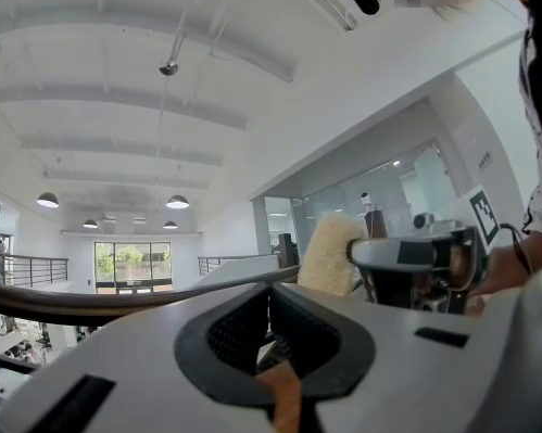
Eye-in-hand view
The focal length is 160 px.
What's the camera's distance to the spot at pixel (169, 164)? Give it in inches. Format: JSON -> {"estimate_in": 159.7}
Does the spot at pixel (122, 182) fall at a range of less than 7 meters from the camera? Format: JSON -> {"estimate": true}
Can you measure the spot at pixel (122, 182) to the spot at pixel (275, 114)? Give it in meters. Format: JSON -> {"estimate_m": 5.027}
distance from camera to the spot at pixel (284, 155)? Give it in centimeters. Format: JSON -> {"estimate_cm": 244.3}
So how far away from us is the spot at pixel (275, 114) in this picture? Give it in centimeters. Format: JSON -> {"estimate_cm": 258.6}
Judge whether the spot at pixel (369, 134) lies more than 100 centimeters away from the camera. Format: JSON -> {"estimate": true}
